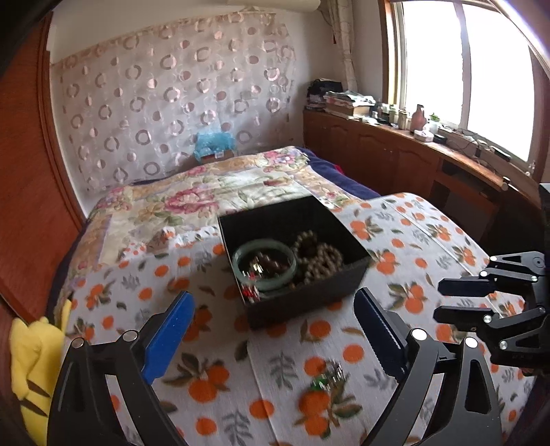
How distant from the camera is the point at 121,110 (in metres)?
1.238

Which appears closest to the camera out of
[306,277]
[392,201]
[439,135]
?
[306,277]

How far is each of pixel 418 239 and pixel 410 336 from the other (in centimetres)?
28.2

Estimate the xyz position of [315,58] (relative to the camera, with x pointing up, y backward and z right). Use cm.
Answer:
(184.9, -162.6, 42.6)

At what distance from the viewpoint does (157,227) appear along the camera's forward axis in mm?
812

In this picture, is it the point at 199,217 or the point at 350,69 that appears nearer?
the point at 199,217

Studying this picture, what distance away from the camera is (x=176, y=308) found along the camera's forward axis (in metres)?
0.089

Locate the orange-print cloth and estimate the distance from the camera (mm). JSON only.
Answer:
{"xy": [423, 240], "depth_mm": 280}

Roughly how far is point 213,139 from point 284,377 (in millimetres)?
1992

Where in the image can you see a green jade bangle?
(264,263)

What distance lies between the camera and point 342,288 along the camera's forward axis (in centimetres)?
19.8

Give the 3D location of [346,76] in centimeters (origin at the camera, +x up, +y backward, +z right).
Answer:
(151.7, -154.0, 69.6)

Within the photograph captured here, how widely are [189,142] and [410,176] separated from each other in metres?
1.860

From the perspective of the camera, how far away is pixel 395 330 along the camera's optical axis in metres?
0.070

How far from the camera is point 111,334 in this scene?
0.568ft

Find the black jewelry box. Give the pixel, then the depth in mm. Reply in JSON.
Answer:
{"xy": [347, 281], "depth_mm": 194}

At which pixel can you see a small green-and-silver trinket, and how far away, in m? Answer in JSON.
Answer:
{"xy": [325, 376], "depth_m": 0.153}

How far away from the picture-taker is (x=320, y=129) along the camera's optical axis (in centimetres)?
186.3

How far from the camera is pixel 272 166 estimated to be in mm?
1248

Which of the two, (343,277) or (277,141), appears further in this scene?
(277,141)
